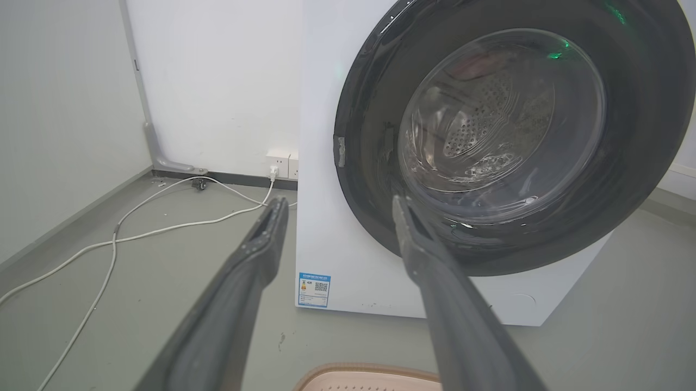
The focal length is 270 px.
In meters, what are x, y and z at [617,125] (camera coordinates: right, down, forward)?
(0.397, -0.090, 0.372)

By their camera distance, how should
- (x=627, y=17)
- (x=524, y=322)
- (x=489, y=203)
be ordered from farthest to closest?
(x=524, y=322) > (x=489, y=203) > (x=627, y=17)

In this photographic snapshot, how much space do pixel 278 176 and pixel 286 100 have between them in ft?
1.113

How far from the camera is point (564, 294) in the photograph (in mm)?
599

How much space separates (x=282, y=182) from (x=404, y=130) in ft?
2.847

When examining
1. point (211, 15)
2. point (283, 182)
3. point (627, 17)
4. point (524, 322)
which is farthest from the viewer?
point (283, 182)

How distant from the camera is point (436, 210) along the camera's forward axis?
0.482m

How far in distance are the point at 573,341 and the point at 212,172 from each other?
1.388 m

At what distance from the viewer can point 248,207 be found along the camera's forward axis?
1073mm

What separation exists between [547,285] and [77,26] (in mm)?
1418

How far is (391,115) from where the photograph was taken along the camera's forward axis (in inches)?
15.41

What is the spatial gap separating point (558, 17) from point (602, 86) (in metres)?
0.123

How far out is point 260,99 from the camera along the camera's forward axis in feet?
3.341

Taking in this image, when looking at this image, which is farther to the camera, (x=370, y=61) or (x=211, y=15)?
(x=211, y=15)

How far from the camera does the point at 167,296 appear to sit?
0.688 m

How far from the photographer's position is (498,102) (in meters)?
0.424

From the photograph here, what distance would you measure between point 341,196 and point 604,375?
757 mm

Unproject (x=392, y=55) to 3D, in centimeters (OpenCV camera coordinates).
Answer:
(5.9, -17.1, 34.3)

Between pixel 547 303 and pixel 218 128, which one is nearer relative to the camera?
pixel 547 303

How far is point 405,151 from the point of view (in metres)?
0.441

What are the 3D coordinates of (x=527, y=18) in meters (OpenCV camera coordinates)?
(0.229, -0.215, 0.326)

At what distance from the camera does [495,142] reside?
1.513ft
